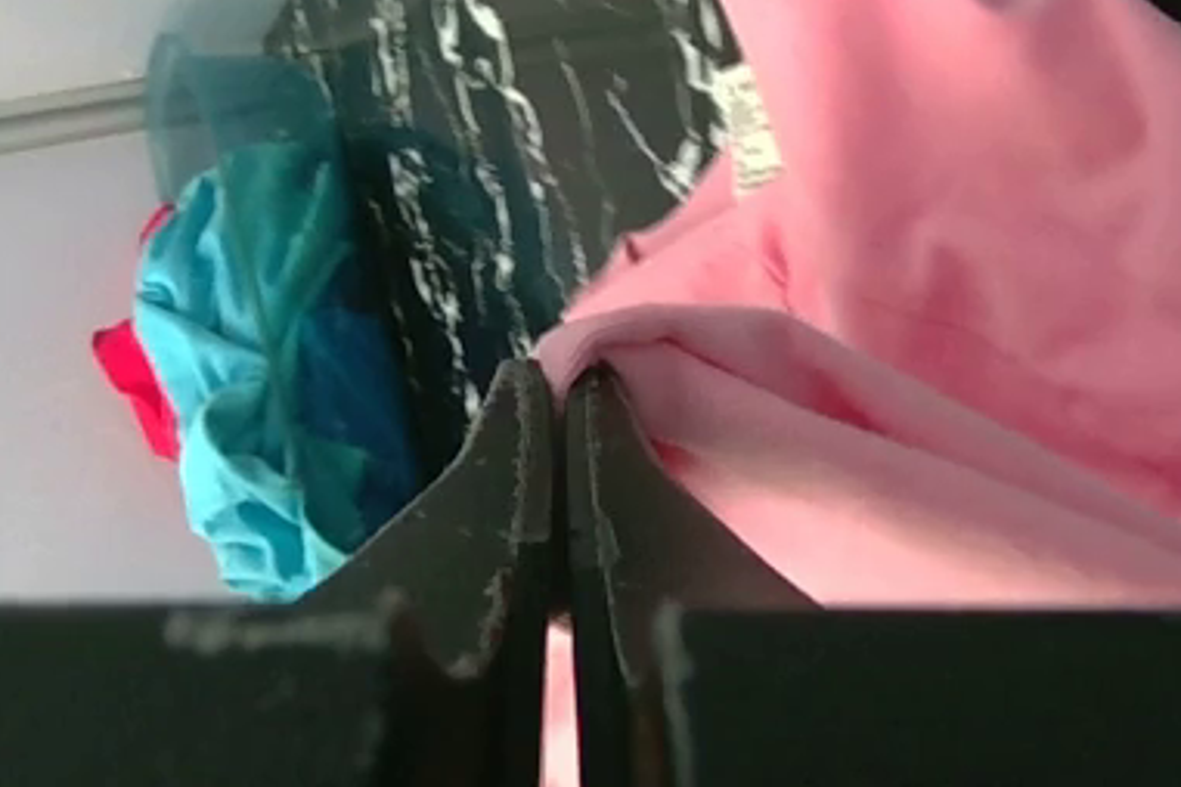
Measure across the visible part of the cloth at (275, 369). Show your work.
True size ≈ 11.8 cm
Edges: (167, 399), (382, 340)
Apparent size = sqrt((382 - 167)^2 + (399 - 340)^2) = 223 px
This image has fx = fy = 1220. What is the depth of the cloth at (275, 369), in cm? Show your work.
Distance = focal length * true size / apparent size = 1220 * 11.8 / 223 = 64.6 cm
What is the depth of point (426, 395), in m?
0.660
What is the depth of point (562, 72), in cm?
43.3
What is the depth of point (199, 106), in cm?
71.4
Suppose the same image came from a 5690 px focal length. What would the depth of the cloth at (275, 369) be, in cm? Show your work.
Distance = focal length * true size / apparent size = 5690 * 11.8 / 223 = 301.1 cm
